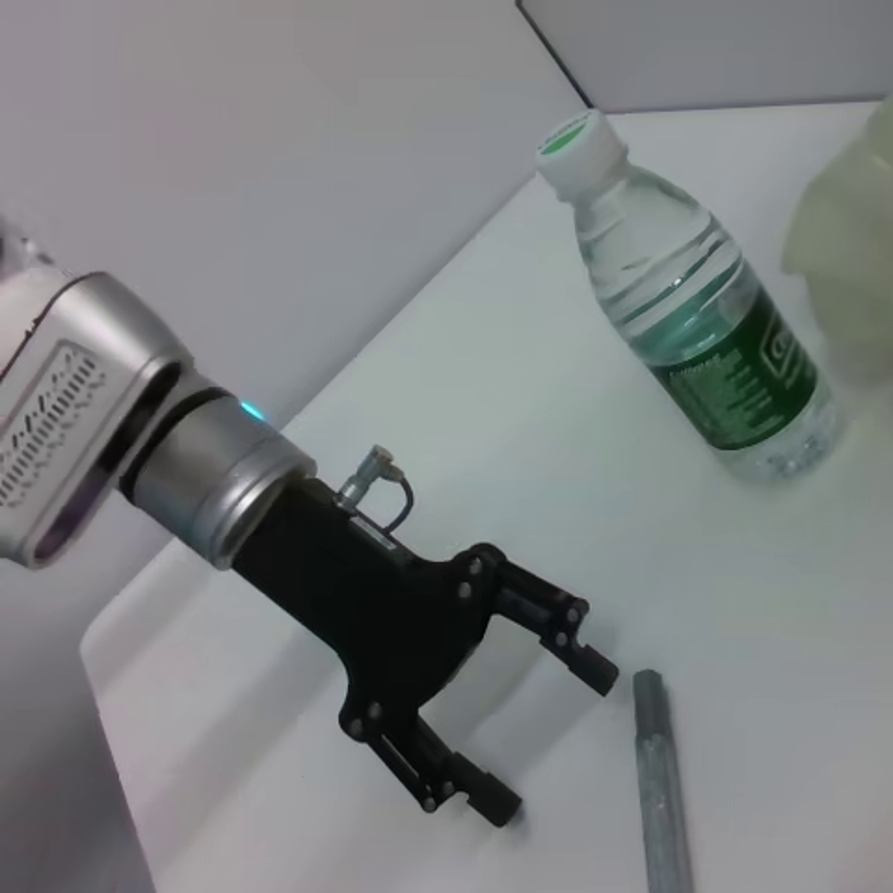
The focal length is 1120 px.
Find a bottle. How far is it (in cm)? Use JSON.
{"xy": [679, 293], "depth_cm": 44.0}
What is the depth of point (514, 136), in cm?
95.7
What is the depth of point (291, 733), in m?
0.592
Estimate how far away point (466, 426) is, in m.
0.720
